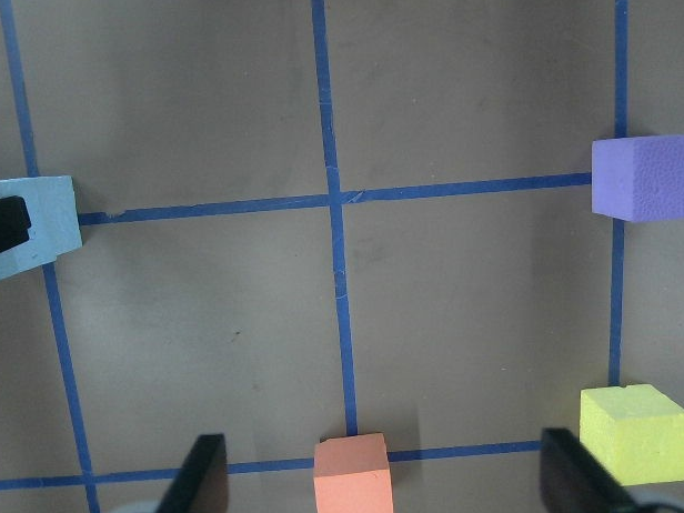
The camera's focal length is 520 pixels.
Guess how far pixel 418,189 is from the lens. Round it.
43 cm
Guess how far pixel 672,185 is from the lens. Round it.
37 cm
Guess how far pixel 83,10 is from the lens. Round it.
40 cm
